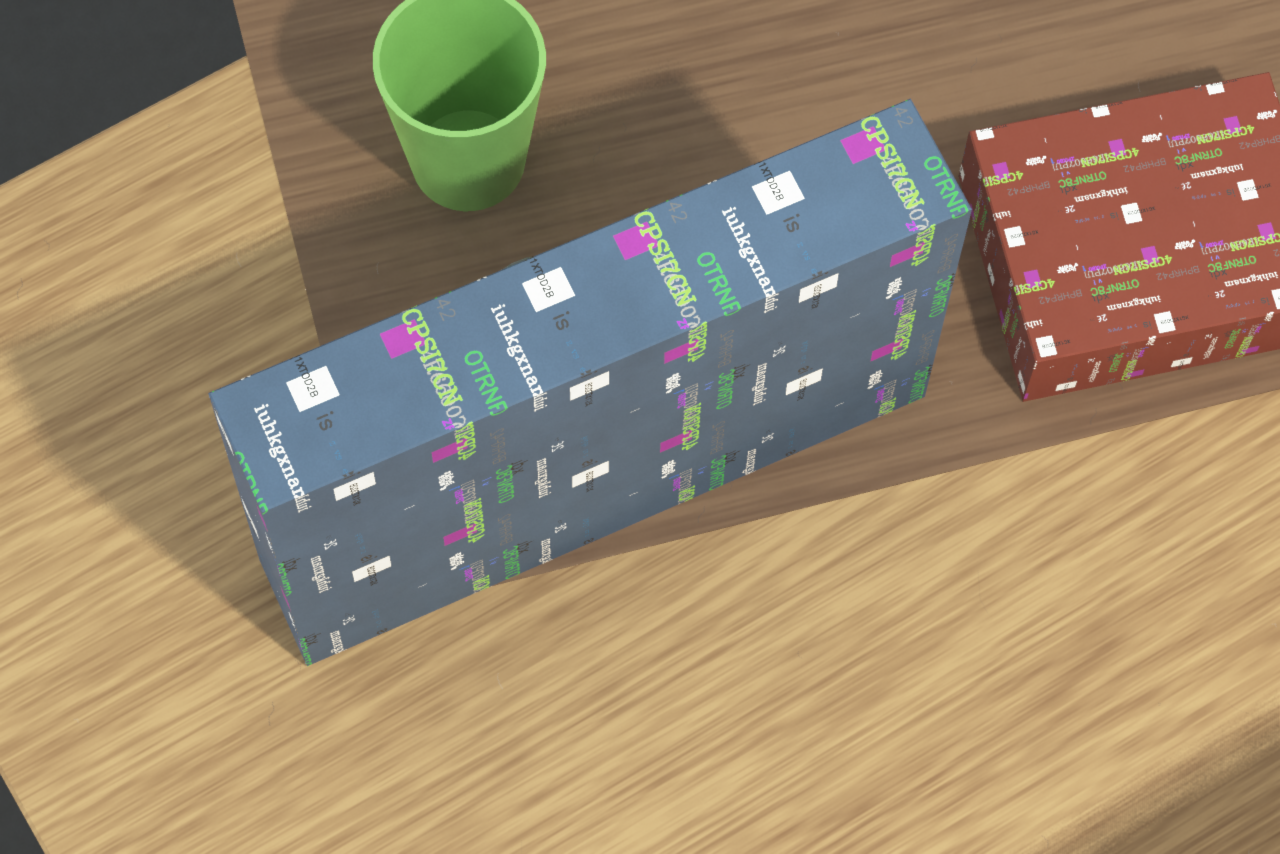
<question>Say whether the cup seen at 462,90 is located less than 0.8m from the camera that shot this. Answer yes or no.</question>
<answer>No.</answer>
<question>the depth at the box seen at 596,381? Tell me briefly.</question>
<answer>1.29m or so.</answer>
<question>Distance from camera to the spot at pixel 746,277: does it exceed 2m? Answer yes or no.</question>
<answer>No.</answer>
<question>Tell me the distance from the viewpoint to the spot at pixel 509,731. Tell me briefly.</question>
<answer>1.44m from the camera.</answer>
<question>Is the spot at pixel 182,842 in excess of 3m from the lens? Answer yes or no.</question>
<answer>No.</answer>
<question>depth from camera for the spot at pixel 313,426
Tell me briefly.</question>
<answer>Approximately 1.27m.</answer>
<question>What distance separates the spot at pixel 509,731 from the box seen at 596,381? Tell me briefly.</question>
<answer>About 0.22m apart.</answer>
